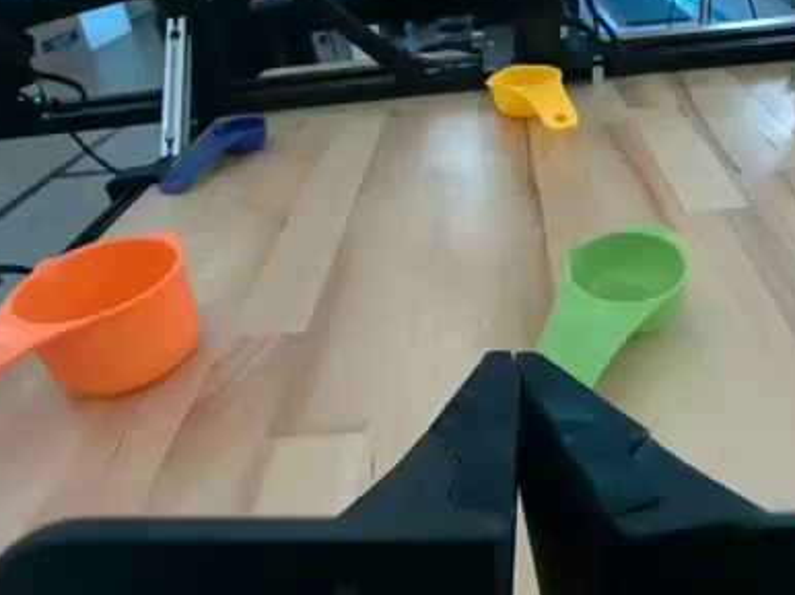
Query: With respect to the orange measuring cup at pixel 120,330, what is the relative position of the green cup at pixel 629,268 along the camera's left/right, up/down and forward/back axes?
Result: Right 25.0 centimetres, up 2.9 centimetres, forward 2.5 centimetres
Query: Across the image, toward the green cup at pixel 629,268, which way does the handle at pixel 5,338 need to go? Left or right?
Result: Right
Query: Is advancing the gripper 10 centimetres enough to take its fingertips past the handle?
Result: No
